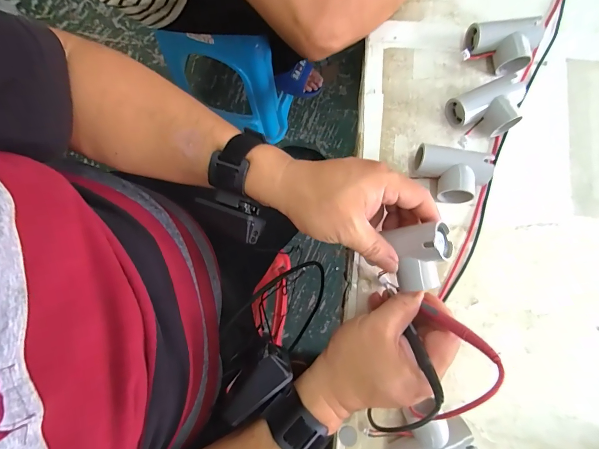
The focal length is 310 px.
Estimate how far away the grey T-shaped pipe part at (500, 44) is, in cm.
35.5
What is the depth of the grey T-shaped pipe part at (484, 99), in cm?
34.4
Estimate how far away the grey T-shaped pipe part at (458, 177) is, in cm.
33.3
